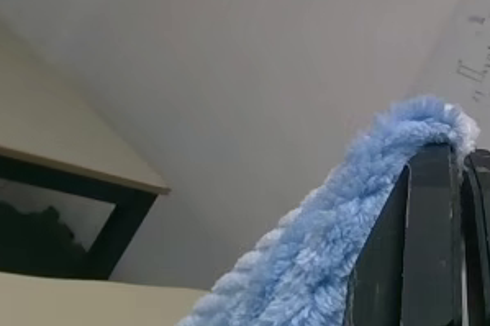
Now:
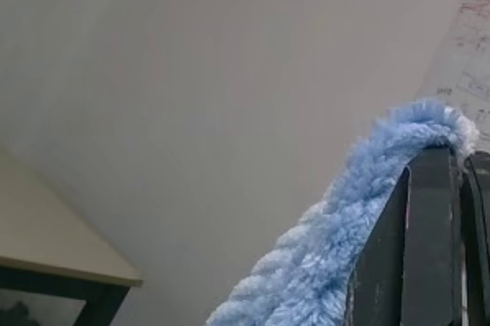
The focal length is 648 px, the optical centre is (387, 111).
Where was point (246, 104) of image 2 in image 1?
[276, 23]
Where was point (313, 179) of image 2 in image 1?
[340, 101]
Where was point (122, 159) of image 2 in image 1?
[151, 73]
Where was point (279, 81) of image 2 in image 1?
[310, 1]
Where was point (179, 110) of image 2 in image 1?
[209, 27]
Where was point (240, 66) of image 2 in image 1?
out of view
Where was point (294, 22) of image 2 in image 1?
out of view
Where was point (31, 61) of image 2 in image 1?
out of view
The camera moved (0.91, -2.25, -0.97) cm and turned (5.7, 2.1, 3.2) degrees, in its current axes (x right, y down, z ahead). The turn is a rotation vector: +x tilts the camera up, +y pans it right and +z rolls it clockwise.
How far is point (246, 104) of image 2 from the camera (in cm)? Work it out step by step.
In image 1: (276, 23)
Lens distortion: small
With the camera's turn undone = (276, 23) rotated by (-5.7, -2.1, -3.2) degrees = (249, 95)
Shift in y = 95 − 104 = -9 px, too small to triangulate
Depth ≈ 159.9 cm
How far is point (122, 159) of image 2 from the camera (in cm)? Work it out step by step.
In image 1: (151, 73)
Lens distortion: small
With the camera's turn undone = (151, 73) rotated by (-5.7, -2.1, -3.2) degrees = (124, 152)
Shift in y = 152 − 159 = -7 px, too small to triangulate
Depth ≈ 169.2 cm
